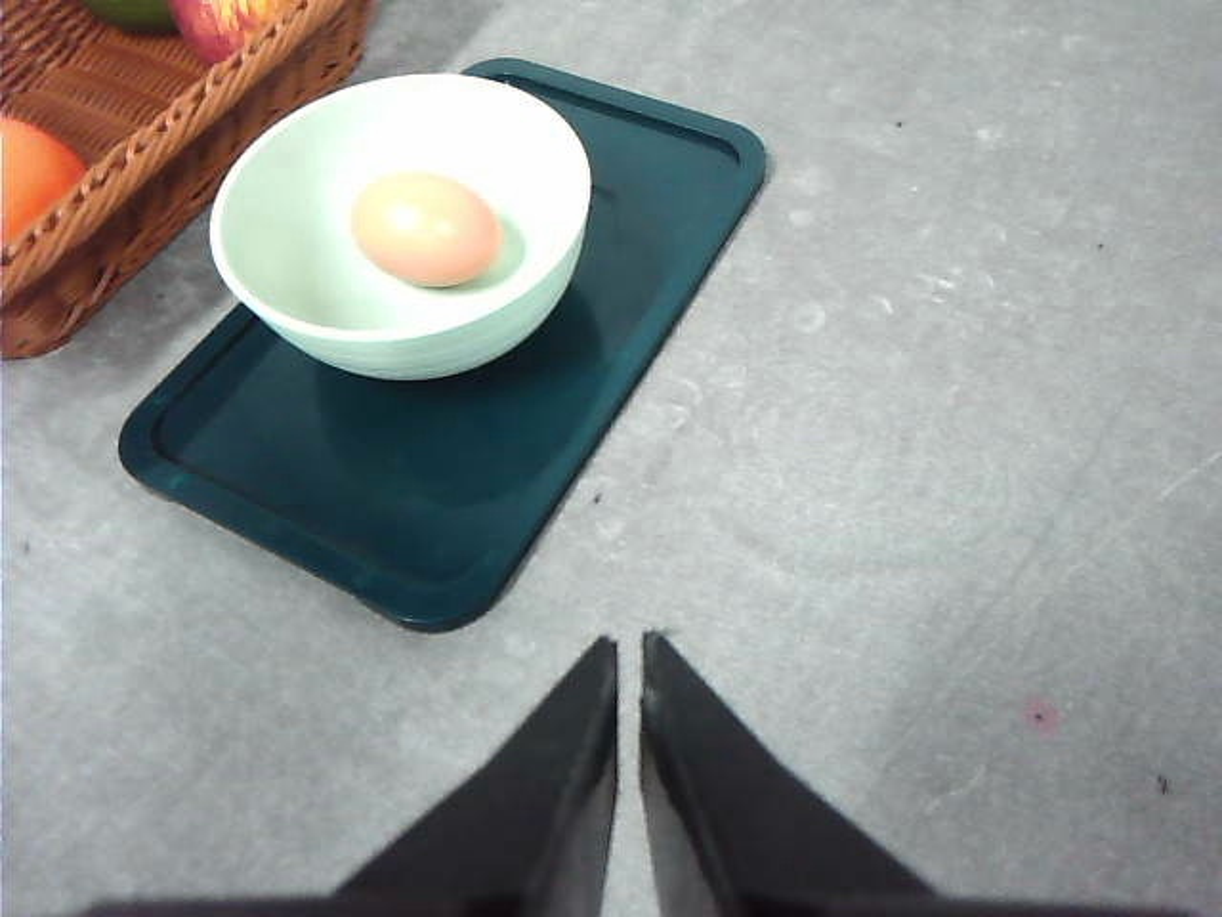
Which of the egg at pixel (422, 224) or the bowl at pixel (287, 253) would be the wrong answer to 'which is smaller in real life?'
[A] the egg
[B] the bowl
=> [B] the bowl
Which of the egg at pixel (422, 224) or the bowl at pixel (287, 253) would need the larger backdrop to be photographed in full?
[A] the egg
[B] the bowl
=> [B] the bowl
